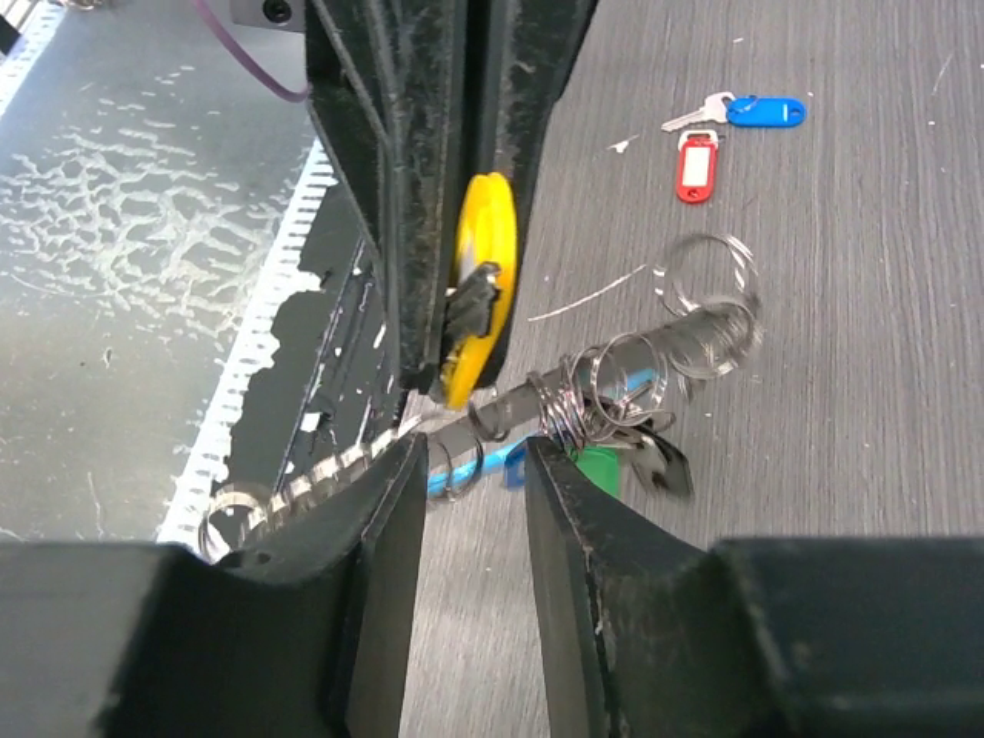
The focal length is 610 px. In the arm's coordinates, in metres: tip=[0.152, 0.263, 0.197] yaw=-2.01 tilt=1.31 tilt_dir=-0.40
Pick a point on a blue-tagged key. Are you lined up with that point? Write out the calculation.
Blue-tagged key: pixel (749, 111)
Where the gripper would land if lowered straight down: (474, 448)
Offset right in the picture ≈ 0.154 m
Offset up in the picture ≈ 0.279 m
Picture right, in the arm's axes = (cos(yaw), sin(yaw)) = (cos(-2.01), sin(-2.01)) = (-0.425, -0.905)
Picture up, in the arm's axes = (-sin(yaw), cos(yaw)) = (0.905, -0.425)
Move = offset right · picture right + offset up · picture up = 0.154 · (-0.425, -0.905) + 0.279 · (0.905, -0.425) = (0.187, -0.258) m
Target = tip + move = (0.152, 0.263) + (0.187, -0.258) = (0.339, 0.005) m
Distance to move = √(0.187² + (-0.258)²) = 0.319 m
Lined up (within 0.02 m)? 0.319 ≥ 0.02, so no
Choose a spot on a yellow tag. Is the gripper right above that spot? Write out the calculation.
Yellow tag: pixel (486, 226)
Where the gripper would land if lowered straight down: (474, 448)
Offset right in the picture ≈ 0.014 m
Offset up in the picture ≈ 0.005 m
Picture right, in the arm's axes = (cos(yaw), sin(yaw)) = (cos(-2.01), sin(-2.01)) = (-0.425, -0.905)
Picture up, in the arm's axes = (-sin(yaw), cos(yaw)) = (0.905, -0.425)
Move = offset right · picture right + offset up · picture up = 0.014 · (-0.425, -0.905) + 0.005 · (0.905, -0.425) = (-0.001, -0.015) m
Target = tip + move = (0.152, 0.263) + (-0.001, -0.015) = (0.151, 0.248) m
Distance to move = √((-0.001)² + (-0.015)²) = 0.015 m
Lined up (within 0.02 m)? 0.015 < 0.02, so yes
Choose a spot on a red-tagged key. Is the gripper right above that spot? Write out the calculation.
Red-tagged key: pixel (698, 145)
Where the gripper would land if lowered straight down: (474, 448)
Offset right in the picture ≈ 0.118 m
Offset up in the picture ≈ 0.254 m
Picture right, in the arm's axes = (cos(yaw), sin(yaw)) = (cos(-2.01), sin(-2.01)) = (-0.425, -0.905)
Picture up, in the arm's axes = (-sin(yaw), cos(yaw)) = (0.905, -0.425)
Move = offset right · picture right + offset up · picture up = 0.118 · (-0.425, -0.905) + 0.254 · (0.905, -0.425) = (0.180, -0.215) m
Target = tip + move = (0.152, 0.263) + (0.180, -0.215) = (0.332, 0.048) m
Distance to move = √(0.180² + (-0.215)²) = 0.280 m
Lined up (within 0.02 m)? 0.280 ≥ 0.02, so no
